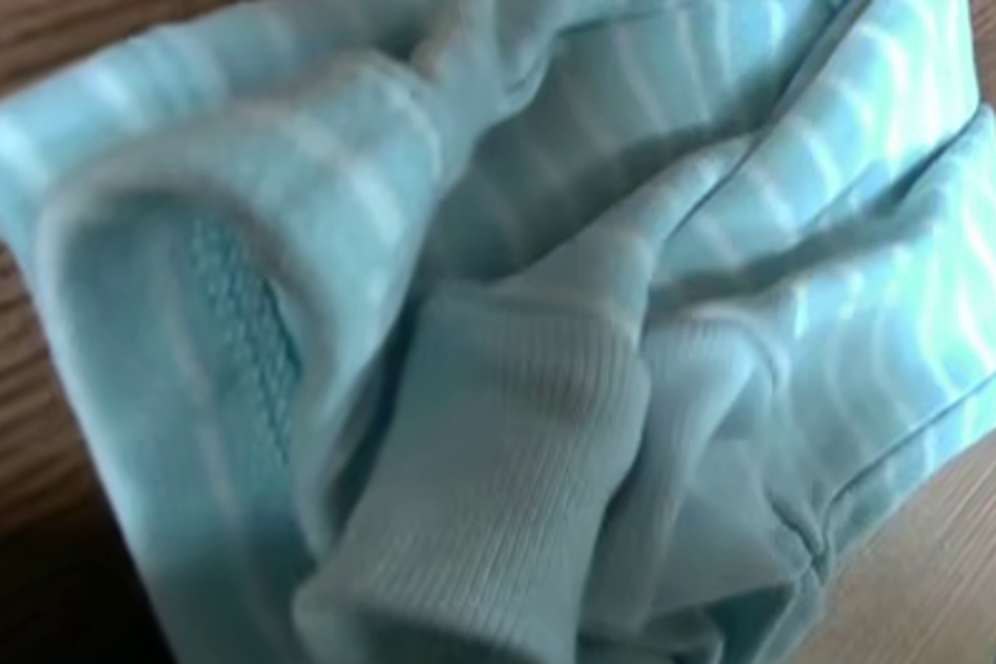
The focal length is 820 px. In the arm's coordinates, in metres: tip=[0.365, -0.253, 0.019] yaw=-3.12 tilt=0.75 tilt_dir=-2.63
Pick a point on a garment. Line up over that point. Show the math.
Garment: pixel (547, 277)
Where the gripper would land: (605, 620)
Gap right in the picture: about -0.007 m
Gap up in the picture: about 0.040 m
Picture right, in the arm's axes = (cos(yaw), sin(yaw)) = (cos(-3.12), sin(-3.12)) = (-1.000, -0.022)
Picture up, in the arm's axes = (-sin(yaw), cos(yaw)) = (0.022, -1.000)
Move = gap right * picture right + gap up * picture up = -0.007 * (-1.000, -0.022) + 0.040 * (0.022, -1.000) = (0.008, -0.040) m
Goal = tip + move = (0.365, -0.253) + (0.008, -0.040) = (0.373, -0.293) m
Distance to move = sqrt(0.008^2 + (-0.040)^2) = 0.041 m
Lined up before the move (within 0.02 m)? 0.041 >= 0.02, so no
